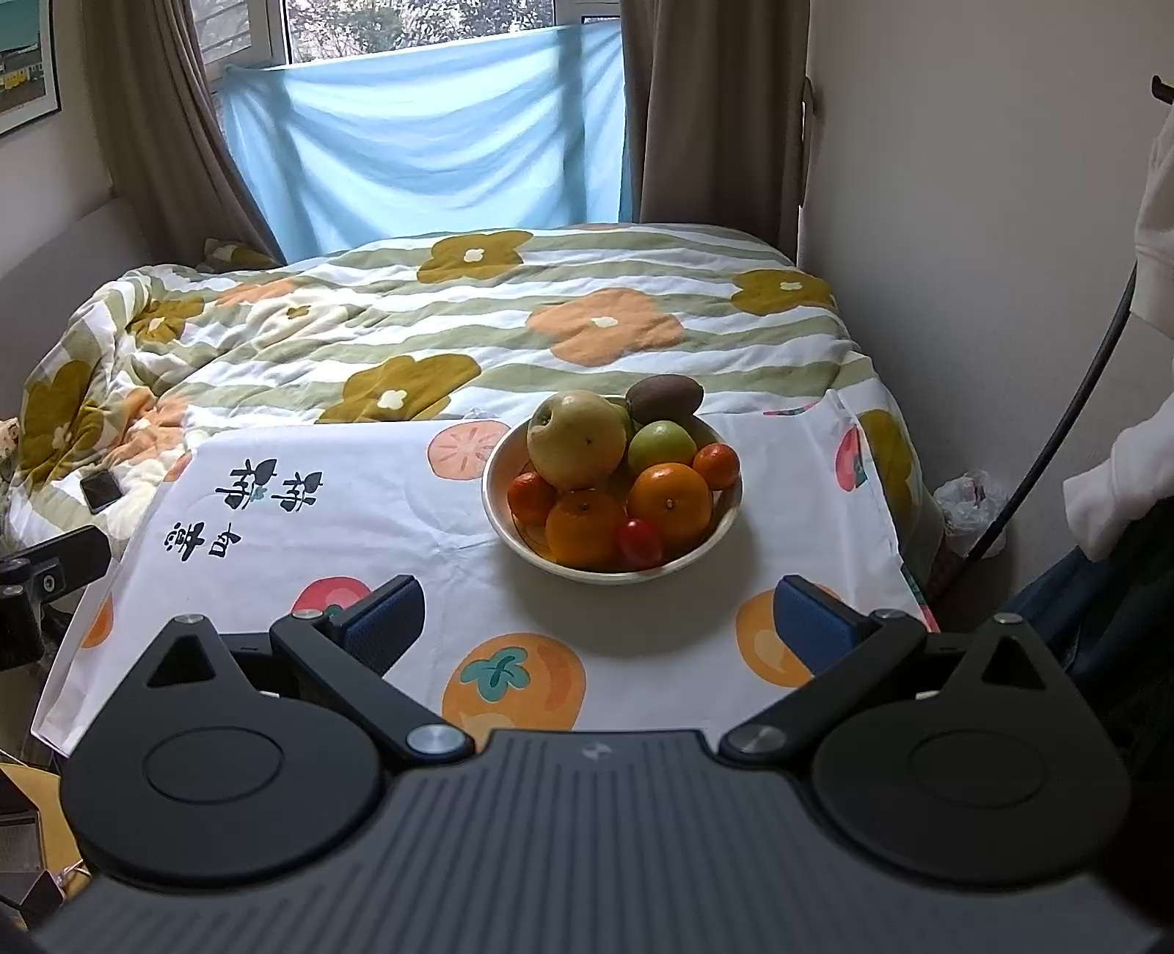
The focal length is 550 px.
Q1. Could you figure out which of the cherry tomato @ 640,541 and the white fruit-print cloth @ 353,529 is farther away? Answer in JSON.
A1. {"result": "white fruit-print cloth"}

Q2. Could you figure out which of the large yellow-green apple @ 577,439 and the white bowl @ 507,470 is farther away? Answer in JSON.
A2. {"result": "white bowl"}

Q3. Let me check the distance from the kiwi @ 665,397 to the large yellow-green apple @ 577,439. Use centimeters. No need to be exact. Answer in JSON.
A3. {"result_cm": 11}

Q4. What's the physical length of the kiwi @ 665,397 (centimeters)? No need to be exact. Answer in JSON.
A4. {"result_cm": 7}

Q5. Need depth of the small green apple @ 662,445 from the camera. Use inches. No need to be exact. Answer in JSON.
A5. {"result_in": 17}

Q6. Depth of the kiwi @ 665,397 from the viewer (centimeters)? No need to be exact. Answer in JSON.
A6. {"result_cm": 45}

